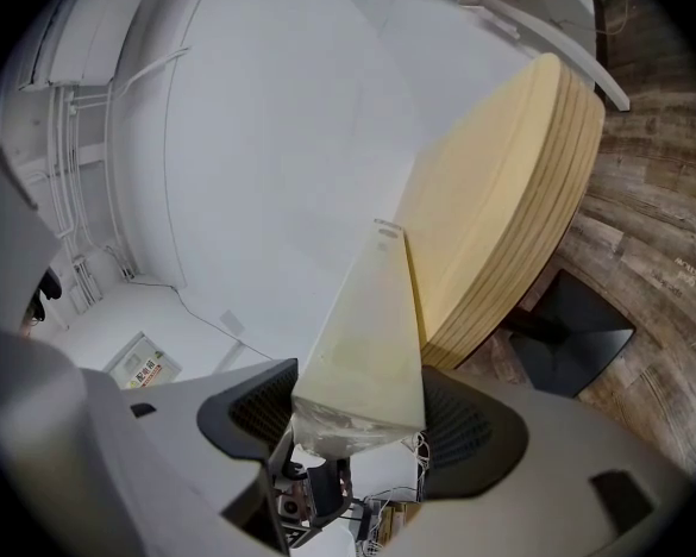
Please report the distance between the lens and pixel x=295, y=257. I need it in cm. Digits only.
86.1
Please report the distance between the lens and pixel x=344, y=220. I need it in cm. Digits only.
70.7
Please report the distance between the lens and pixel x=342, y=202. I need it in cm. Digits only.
67.1
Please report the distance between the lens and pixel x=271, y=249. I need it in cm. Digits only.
87.4
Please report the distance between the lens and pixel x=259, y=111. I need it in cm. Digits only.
53.5
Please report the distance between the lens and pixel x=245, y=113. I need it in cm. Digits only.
54.8
